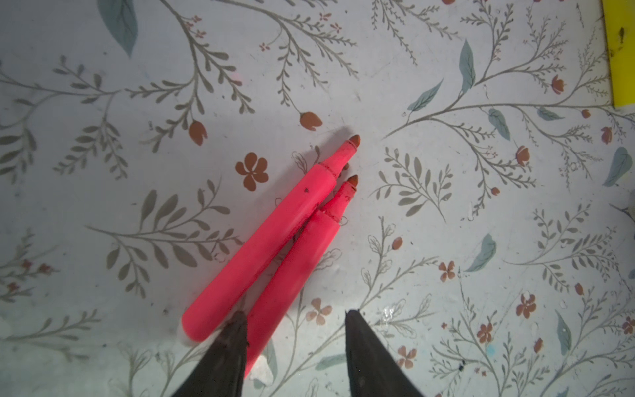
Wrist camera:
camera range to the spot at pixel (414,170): 131 millimetres
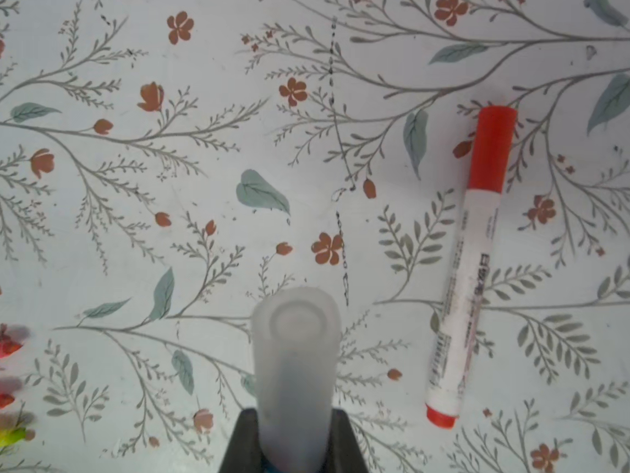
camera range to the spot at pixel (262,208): 198 millimetres
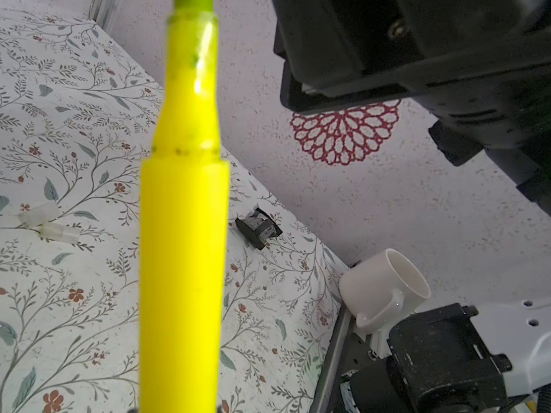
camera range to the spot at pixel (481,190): 626 millimetres
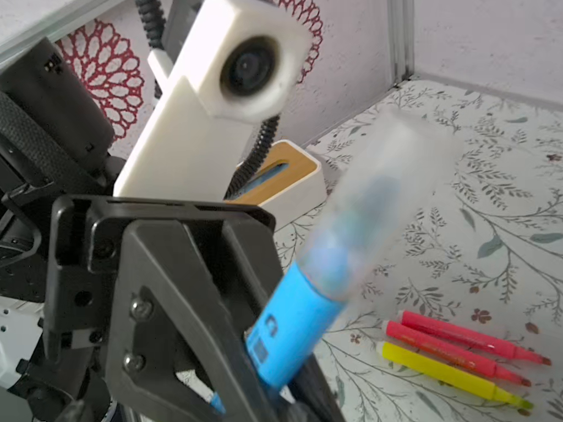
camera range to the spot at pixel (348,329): 463 millimetres
